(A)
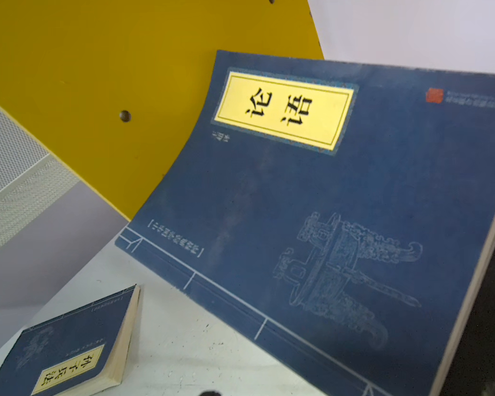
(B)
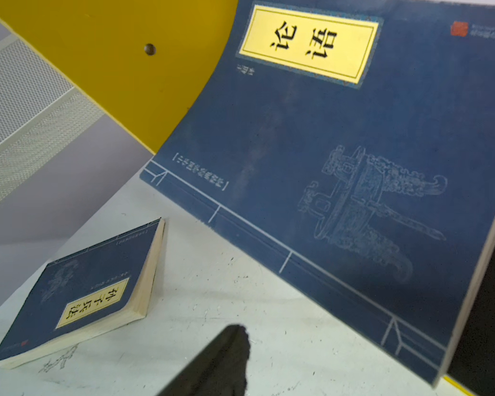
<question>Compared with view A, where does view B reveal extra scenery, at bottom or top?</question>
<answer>bottom</answer>
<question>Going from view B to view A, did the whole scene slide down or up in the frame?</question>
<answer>down</answer>
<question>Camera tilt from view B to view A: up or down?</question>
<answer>up</answer>
